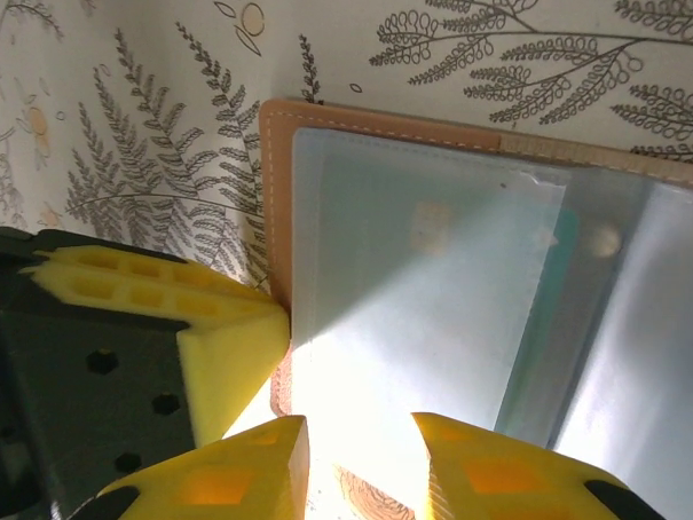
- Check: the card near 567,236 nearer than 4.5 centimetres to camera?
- no
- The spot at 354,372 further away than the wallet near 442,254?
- yes
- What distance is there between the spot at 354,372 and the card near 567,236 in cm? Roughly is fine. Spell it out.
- seven centimetres
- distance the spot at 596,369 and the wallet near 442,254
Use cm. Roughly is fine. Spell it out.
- four centimetres
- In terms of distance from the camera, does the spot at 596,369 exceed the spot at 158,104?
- no
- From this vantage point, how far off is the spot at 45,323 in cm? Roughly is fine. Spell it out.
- nine centimetres
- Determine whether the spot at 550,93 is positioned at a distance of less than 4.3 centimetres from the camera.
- no
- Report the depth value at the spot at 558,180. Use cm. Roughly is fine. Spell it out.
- eight centimetres
